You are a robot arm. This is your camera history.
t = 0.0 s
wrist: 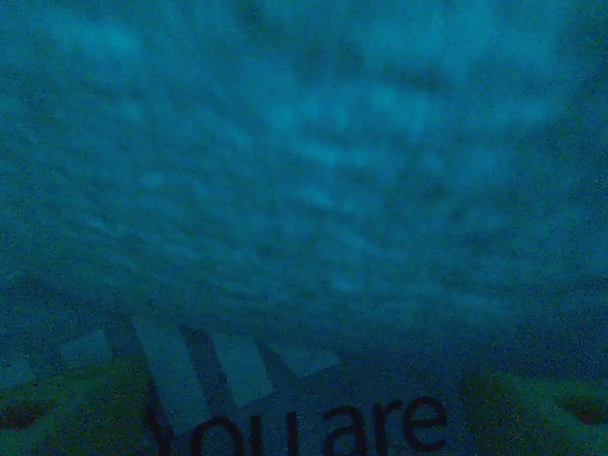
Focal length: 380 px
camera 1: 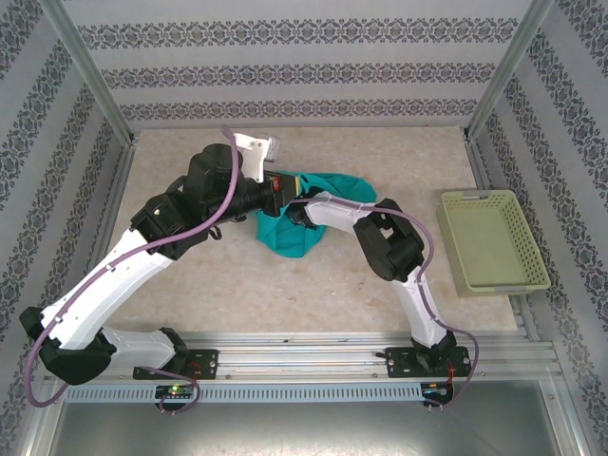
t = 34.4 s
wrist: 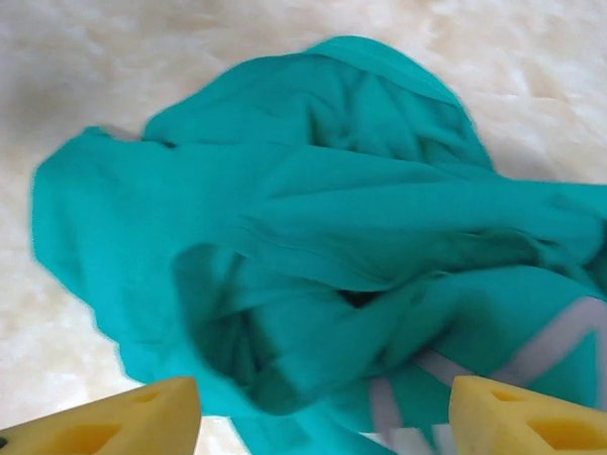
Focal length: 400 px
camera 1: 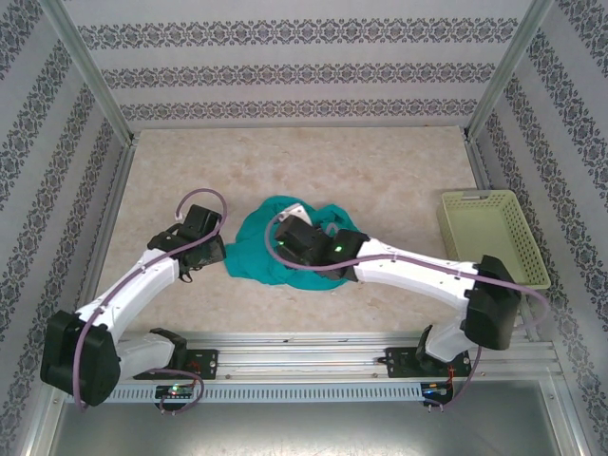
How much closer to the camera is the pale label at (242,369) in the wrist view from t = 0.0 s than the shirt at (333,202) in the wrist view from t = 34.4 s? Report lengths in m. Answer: 0.123 m
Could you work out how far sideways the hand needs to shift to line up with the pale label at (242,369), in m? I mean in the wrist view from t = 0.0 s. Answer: 0.015 m left
